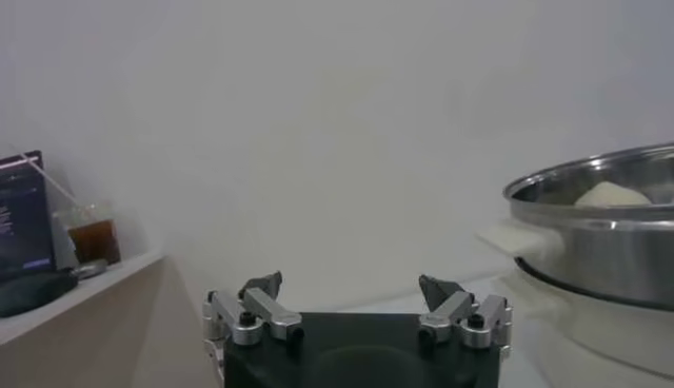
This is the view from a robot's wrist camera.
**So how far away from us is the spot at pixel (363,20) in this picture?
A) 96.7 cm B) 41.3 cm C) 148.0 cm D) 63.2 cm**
D

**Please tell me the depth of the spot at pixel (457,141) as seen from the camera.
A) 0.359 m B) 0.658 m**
B

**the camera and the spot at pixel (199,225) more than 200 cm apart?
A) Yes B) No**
B

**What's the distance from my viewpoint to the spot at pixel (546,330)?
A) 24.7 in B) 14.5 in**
B

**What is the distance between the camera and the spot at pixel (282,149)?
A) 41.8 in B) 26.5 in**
B

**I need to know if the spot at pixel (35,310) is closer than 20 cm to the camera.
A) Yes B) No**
B

